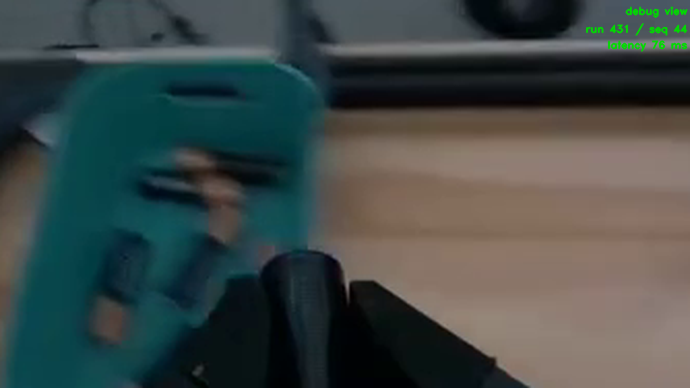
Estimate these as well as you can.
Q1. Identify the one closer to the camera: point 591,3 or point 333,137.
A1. Point 333,137

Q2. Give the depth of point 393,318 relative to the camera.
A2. 9.0 centimetres

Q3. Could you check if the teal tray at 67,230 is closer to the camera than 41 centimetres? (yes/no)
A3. Yes

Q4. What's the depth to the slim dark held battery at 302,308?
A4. 9.0 centimetres

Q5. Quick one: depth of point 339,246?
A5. 29.6 centimetres

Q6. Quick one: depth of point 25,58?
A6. 31.3 centimetres

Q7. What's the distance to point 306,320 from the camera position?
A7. 8.9 centimetres

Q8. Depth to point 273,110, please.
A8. 28.1 centimetres

